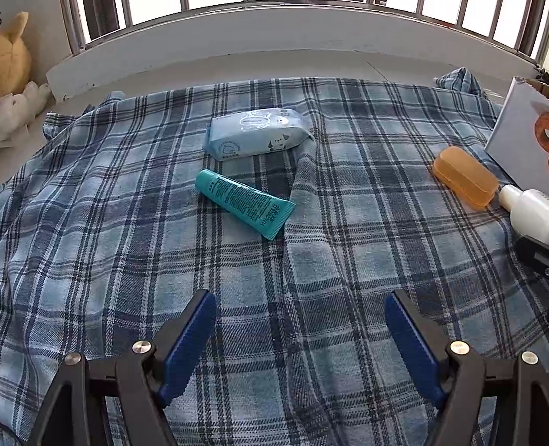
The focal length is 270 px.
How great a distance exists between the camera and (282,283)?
5.77 inches

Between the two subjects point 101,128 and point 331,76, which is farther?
point 331,76

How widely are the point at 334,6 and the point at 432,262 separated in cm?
47.7

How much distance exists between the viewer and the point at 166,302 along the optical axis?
14.1cm

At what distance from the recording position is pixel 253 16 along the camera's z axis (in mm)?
357

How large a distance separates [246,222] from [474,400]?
151 millimetres

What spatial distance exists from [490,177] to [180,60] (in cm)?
50.5

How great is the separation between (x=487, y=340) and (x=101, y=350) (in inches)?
9.06

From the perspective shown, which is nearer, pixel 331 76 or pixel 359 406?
pixel 359 406

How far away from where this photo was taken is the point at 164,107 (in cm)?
27.4

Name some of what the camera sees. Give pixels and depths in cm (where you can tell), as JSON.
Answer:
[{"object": "pale blue wipes pack", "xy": [258, 133], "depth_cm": 20.0}, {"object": "window ledge", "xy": [279, 41]}, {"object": "bottle", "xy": [540, 219]}, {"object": "plaid cloth", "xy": [127, 232], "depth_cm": 17.2}, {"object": "teal tube", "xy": [244, 202], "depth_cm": 16.8}]

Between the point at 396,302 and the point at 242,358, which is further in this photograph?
the point at 242,358

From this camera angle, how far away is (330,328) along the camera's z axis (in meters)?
0.123

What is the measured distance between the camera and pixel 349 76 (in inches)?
13.06

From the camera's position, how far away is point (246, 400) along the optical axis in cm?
10.8

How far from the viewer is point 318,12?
0.356 m

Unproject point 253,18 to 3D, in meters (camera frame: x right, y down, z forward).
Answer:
(-0.046, -0.352, 0.360)

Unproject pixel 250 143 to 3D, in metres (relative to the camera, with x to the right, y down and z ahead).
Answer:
(-0.020, -0.062, 0.203)
